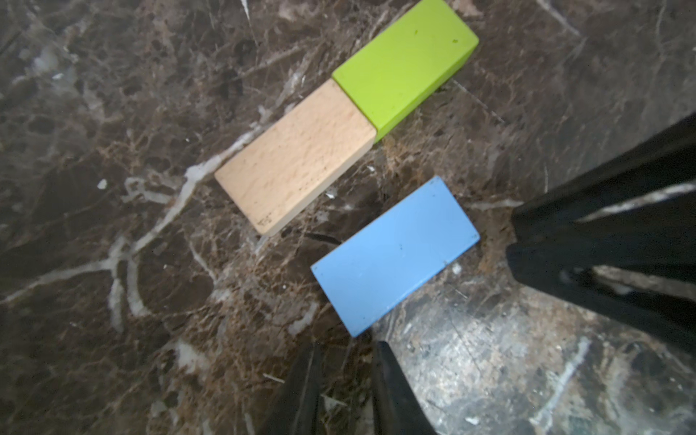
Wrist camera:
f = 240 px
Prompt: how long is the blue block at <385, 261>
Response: 60 mm

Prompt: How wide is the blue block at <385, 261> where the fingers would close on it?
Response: 28 mm

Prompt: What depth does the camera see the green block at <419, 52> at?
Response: 102 mm

